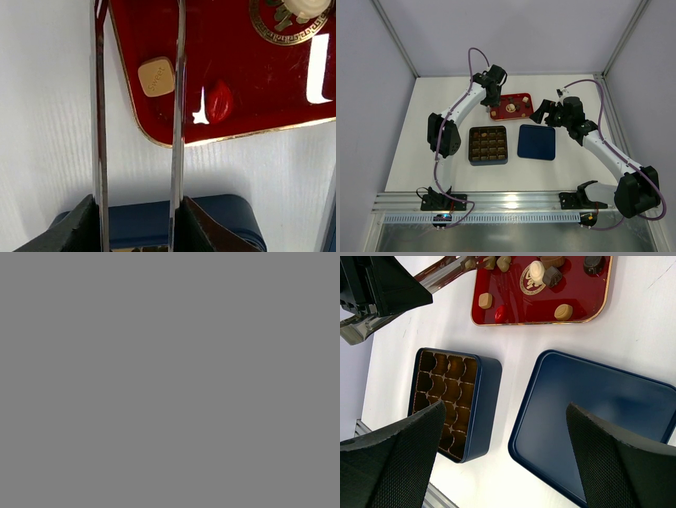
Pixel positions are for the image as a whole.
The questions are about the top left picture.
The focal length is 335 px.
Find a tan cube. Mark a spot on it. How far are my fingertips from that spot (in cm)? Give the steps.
Where the fingertips would meet: at (137, 204), depth ≈ 14.9 cm
Tan cube: at (155, 77), depth ≈ 23.8 cm
Forward = object depth - fingertip depth = 23.8 - 14.9 = 8.9 cm
Right of the fingertips ≈ 1.1 cm
Down from the fingertips ≈ -8.0 cm
Distance = sqrt(forward^2 + right^2 + down^2) = sqrt(8.9^2 + 1.1^2 + (-8.0)^2) = 12.0 cm
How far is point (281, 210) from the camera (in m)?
0.28
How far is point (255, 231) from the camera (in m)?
0.24
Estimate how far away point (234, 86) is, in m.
0.25
